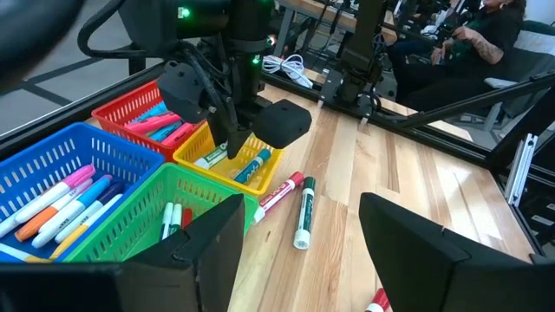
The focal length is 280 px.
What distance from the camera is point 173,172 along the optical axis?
0.312 metres

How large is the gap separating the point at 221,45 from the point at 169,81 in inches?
2.30

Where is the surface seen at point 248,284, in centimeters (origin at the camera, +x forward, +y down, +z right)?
(29.3, 13.2, -3.2)

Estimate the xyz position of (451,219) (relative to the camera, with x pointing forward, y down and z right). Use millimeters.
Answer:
(464, 102, 287)

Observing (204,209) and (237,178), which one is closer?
(204,209)

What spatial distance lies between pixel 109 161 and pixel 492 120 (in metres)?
2.471

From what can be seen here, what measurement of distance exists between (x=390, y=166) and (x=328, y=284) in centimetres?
30.0

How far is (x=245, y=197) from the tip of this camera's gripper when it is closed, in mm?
202

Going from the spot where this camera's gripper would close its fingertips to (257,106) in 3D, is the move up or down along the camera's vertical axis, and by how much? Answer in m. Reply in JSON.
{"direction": "up", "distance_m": 0.074}

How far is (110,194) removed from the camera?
31.5 cm

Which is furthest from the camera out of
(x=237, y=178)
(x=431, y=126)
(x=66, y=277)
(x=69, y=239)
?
(x=431, y=126)

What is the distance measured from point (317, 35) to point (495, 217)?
2780mm

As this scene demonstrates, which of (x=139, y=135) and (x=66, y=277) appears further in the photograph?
(x=139, y=135)

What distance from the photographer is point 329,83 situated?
2.252 feet

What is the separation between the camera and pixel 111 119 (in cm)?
36.9

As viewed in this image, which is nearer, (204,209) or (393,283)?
(393,283)

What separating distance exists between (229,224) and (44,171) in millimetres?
314

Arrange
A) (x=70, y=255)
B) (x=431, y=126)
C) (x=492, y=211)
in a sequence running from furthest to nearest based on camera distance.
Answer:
1. (x=431, y=126)
2. (x=492, y=211)
3. (x=70, y=255)

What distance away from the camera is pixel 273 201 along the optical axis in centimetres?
37.2

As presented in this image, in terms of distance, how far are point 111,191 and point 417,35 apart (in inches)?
88.72

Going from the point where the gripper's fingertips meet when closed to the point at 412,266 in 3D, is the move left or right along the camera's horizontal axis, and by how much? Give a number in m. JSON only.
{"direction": "right", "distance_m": 0.025}

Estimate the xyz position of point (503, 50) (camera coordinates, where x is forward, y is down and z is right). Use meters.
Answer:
(1.600, -0.623, 1.291)

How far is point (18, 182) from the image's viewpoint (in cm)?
27.1

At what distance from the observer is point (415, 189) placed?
0.502 m

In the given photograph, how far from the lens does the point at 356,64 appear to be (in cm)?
56.7

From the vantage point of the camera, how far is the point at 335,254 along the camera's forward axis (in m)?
0.350

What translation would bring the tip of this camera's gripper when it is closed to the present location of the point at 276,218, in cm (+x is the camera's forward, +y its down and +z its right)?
(25.8, 5.9, -1.4)
